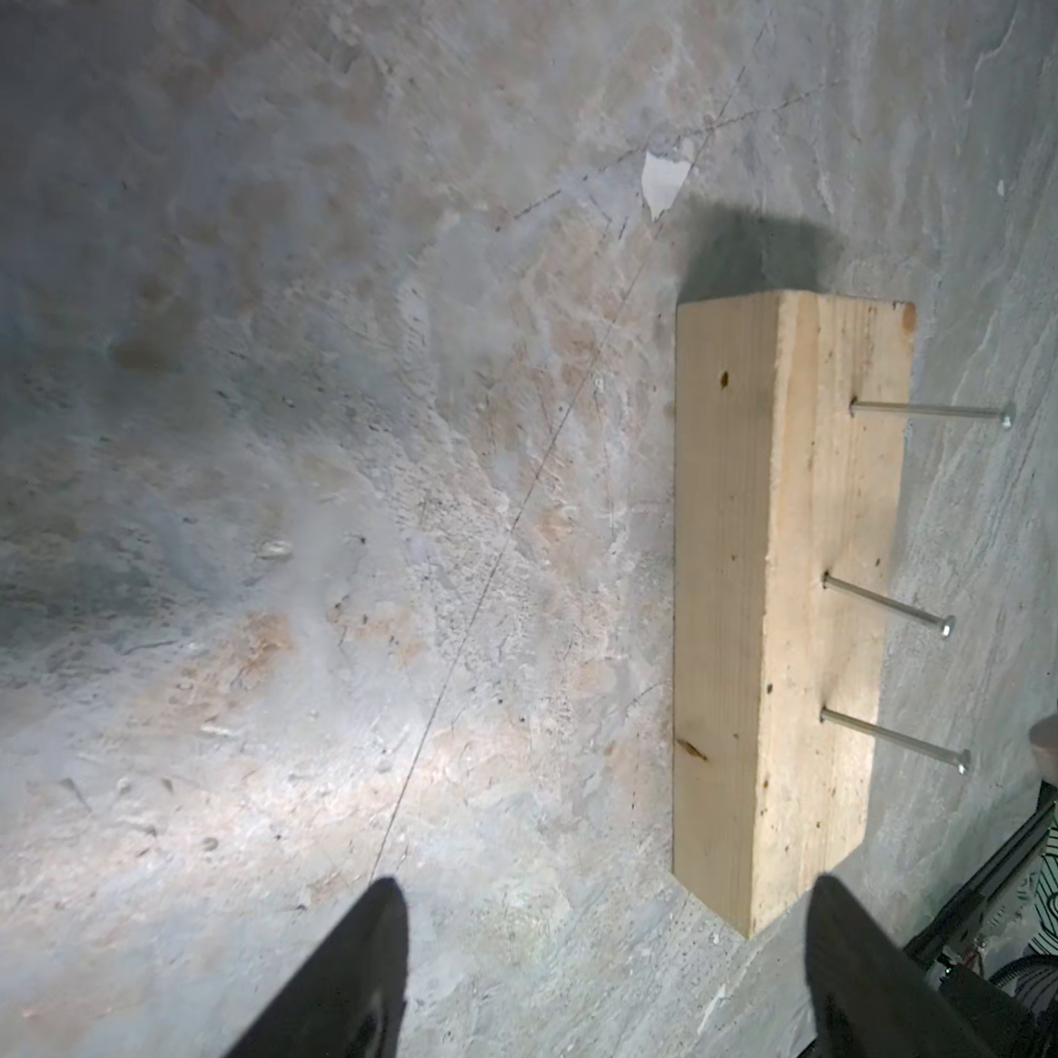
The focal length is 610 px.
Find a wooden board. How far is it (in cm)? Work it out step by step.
Location: (788, 471)
Edges: (790, 905), (796, 292)
Span in the image = √((796 − 790)² + (905 − 292)²) = 613 px
Physical span ≈ 19.8 cm
Distance = focal length × physical span ÷ span in the image = 610 × 19.8 ÷ 613 = 19.7 cm
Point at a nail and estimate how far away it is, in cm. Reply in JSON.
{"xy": [836, 717], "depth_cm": 21.5}
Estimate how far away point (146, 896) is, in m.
0.129
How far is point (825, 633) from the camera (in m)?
0.209
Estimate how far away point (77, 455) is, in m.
0.111
